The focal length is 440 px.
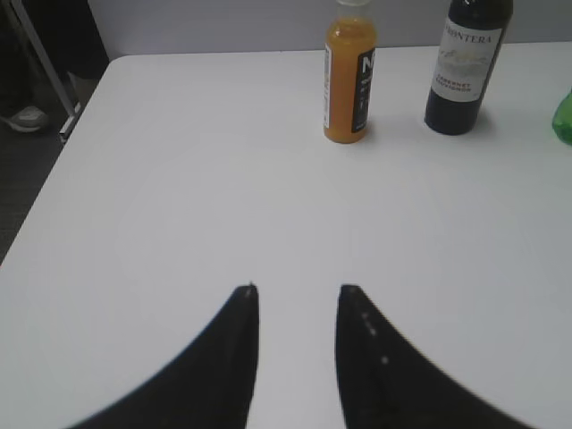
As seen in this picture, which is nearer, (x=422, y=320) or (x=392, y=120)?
(x=422, y=320)

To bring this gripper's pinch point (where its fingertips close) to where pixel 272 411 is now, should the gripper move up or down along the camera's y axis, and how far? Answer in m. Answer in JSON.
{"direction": "down", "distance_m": 0.112}

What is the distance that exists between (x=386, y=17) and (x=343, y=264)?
1.321 ft

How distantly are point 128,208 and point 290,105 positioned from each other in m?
0.242

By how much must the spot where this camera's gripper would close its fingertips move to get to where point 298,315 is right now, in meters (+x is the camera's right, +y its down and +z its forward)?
(0.005, 0.059, 0.235)

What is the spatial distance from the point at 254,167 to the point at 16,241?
0.236 metres

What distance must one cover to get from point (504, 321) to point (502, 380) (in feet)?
0.163

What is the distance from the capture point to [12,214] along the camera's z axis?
1.489m

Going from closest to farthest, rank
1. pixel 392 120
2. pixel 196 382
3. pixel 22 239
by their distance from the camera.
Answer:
pixel 196 382, pixel 22 239, pixel 392 120

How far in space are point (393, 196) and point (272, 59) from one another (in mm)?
305

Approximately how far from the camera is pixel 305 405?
308 millimetres

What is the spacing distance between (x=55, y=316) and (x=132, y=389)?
9.4cm

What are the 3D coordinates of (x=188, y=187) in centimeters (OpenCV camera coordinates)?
(-10.5, -1.6, 45.6)

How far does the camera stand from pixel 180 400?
68 mm

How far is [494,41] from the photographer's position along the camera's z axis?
42.6 cm

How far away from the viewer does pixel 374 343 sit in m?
0.087

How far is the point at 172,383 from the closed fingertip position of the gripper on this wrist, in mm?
52

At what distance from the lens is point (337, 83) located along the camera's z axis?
1.505 ft

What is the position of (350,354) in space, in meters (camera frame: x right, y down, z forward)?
(0.014, 0.034, 0.098)

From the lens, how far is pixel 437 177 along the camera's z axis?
1.534 ft

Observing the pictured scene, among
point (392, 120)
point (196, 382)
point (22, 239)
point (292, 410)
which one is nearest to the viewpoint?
point (196, 382)

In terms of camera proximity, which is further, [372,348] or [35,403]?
[35,403]

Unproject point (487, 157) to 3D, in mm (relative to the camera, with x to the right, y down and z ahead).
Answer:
(220, -50, 489)

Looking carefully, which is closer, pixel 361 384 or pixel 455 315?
pixel 361 384

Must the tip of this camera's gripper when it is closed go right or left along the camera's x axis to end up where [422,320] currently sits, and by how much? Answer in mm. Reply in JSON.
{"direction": "right", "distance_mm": 105}

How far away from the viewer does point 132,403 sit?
0.067m

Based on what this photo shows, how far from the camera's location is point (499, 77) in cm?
60.4
